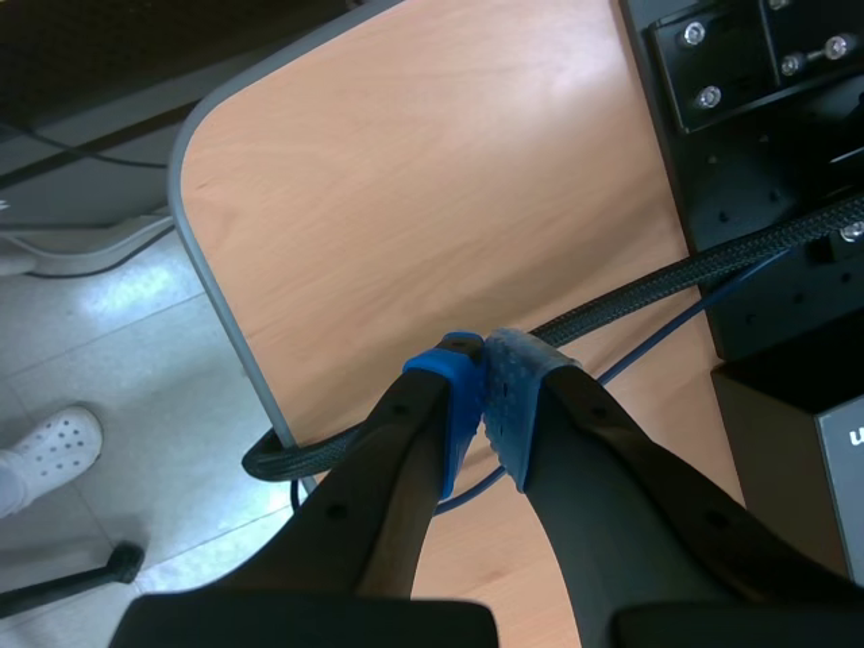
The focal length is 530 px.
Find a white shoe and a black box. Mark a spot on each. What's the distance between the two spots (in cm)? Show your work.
White shoe: pixel (64, 444), depth ≈ 95.4 cm
Black box: pixel (790, 398), depth ≈ 24.9 cm
Gap across the image ≈ 86.1 cm
Depth gap = 95.4 - 24.9 = 70.5 cm
Total distance = √(gap across the image² + depth gap²) = √(86.1² + 70.5²) = 111.3 cm
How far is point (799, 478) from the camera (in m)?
0.258
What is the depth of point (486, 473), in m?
0.300
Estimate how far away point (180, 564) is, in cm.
108.4
